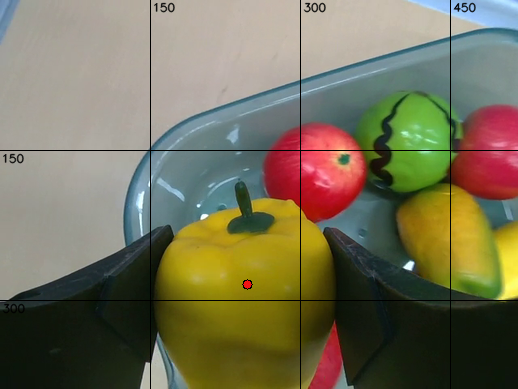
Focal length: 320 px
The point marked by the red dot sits 99mm from the camera.
